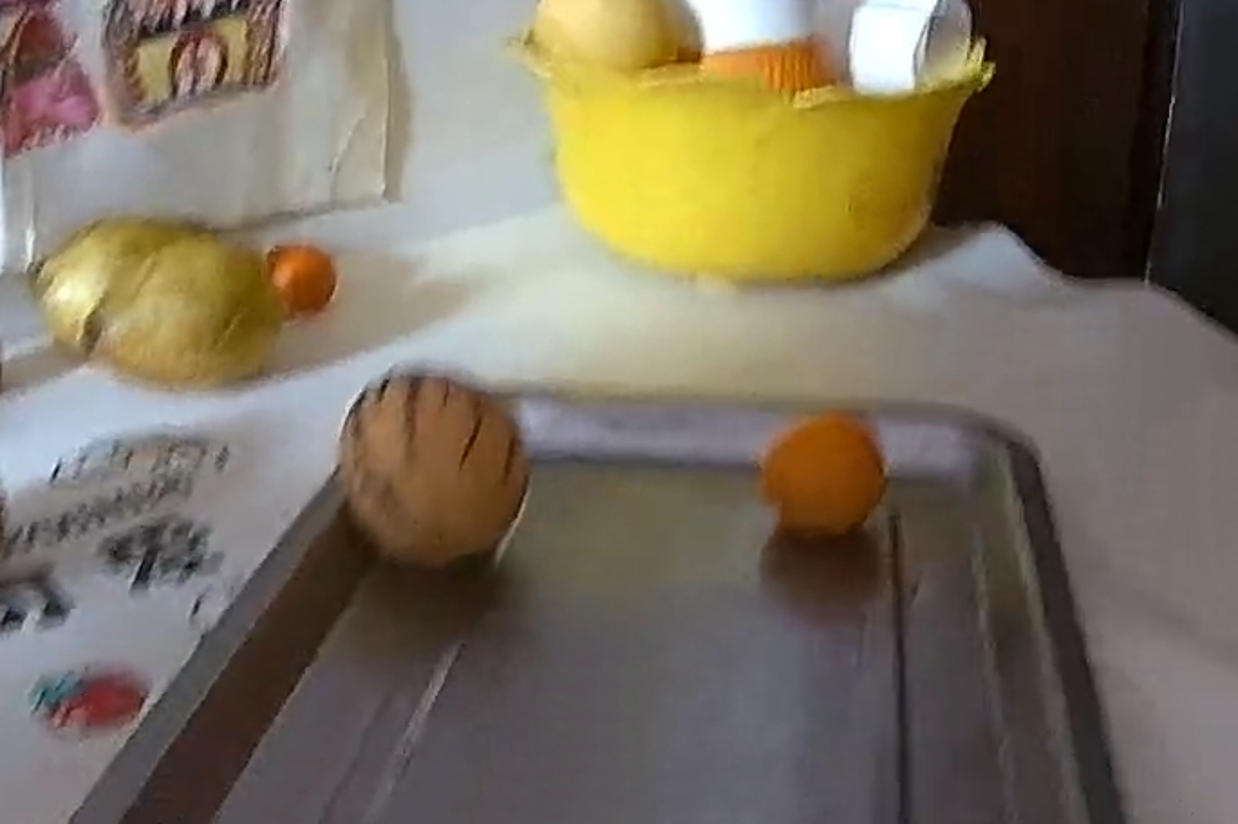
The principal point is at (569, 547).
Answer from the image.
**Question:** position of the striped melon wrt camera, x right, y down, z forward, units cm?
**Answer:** (-4.3, -2.2, 34.4)

